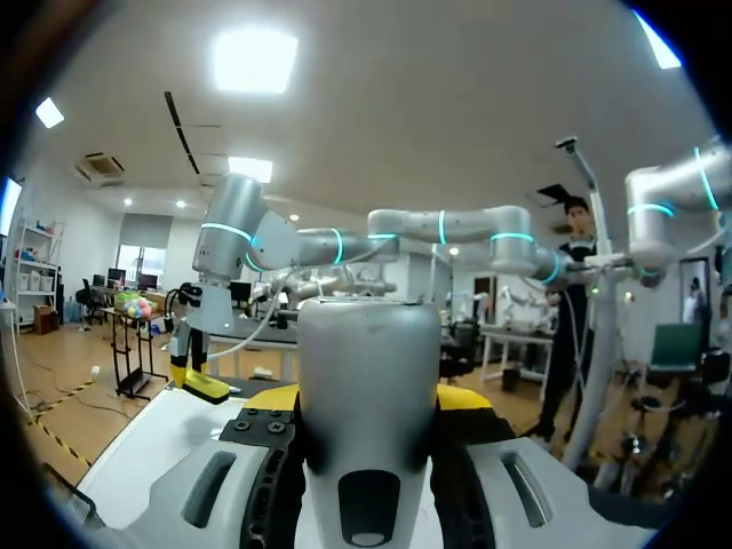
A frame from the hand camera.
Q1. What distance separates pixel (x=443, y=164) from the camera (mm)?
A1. Pixel (x=443, y=164) appears at a camera distance of 2485 mm.

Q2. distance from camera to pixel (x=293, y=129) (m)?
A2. The estimated depth of pixel (x=293, y=129) from the camera is 1.998 m.

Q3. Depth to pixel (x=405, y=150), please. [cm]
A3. The depth of pixel (x=405, y=150) is 233.1 cm.

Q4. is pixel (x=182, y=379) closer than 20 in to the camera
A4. Yes

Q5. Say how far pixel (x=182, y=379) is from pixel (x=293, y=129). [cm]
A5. Going straight from pixel (x=182, y=379) to pixel (x=293, y=129) covers 245.4 cm.

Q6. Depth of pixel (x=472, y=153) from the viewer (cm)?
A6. From where the picture was taken, pixel (x=472, y=153) is about 217.8 cm away.

